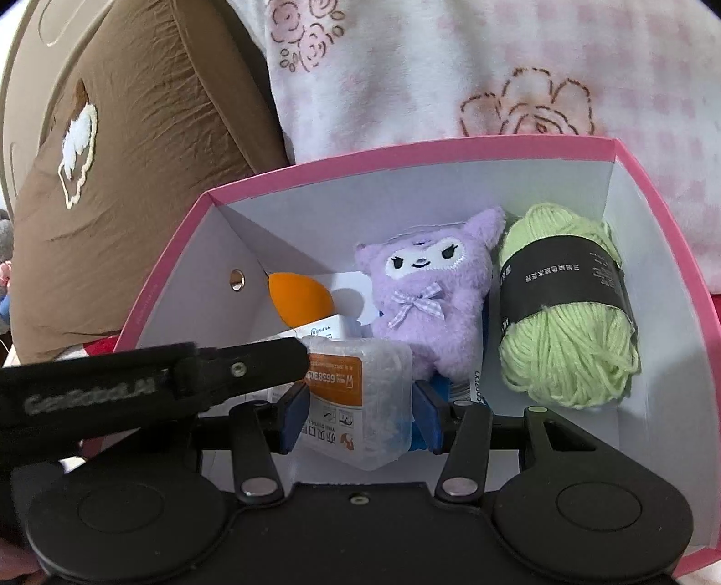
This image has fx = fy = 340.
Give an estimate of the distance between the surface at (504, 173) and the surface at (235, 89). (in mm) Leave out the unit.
225

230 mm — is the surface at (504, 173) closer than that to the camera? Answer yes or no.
Yes

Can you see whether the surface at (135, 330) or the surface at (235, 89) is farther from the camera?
surface at (235, 89)

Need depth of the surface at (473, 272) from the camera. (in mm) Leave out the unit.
180

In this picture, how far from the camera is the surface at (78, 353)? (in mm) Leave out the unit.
359

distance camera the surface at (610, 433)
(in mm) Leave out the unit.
144

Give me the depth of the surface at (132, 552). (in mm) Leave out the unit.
31

